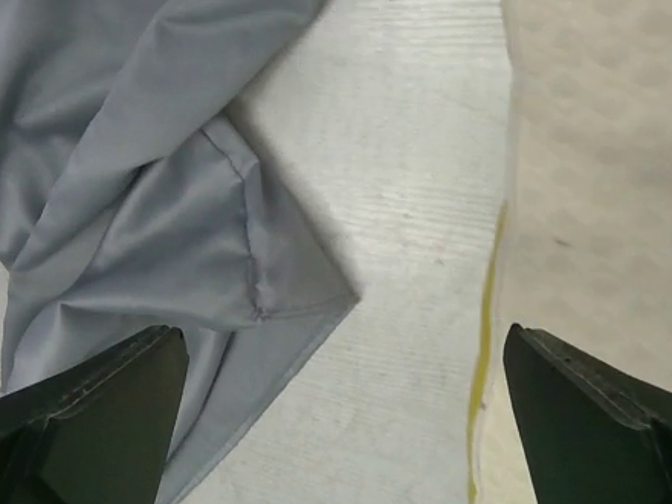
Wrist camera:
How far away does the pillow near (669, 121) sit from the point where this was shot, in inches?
~7.4 inches.

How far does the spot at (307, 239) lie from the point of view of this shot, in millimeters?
~326 millimeters.

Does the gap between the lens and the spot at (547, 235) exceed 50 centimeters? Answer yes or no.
No.

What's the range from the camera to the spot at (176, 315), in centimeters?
~31.3 centimeters.

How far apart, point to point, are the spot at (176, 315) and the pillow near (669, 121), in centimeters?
~23.8 centimeters.

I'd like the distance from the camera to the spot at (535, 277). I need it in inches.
~8.7 inches.

